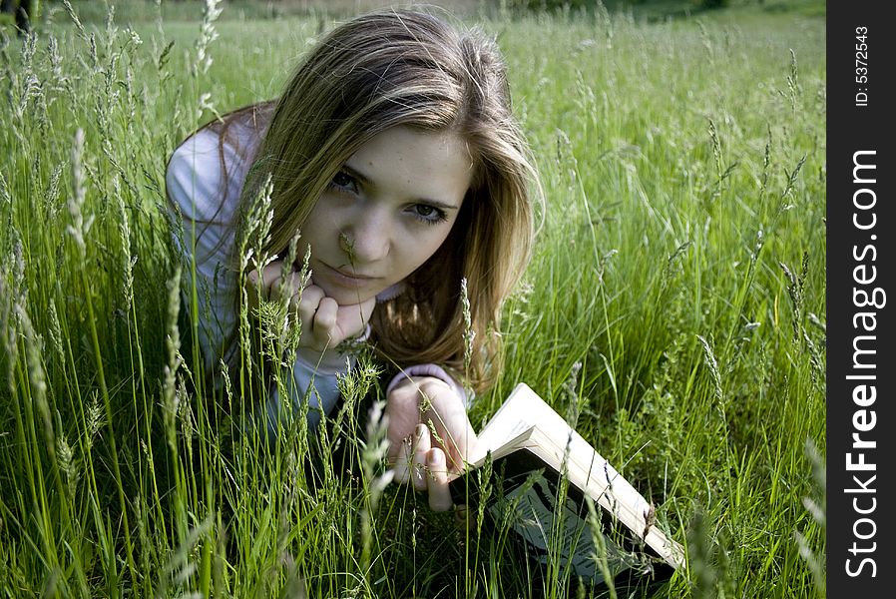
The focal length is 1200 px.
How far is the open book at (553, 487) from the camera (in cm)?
78.8
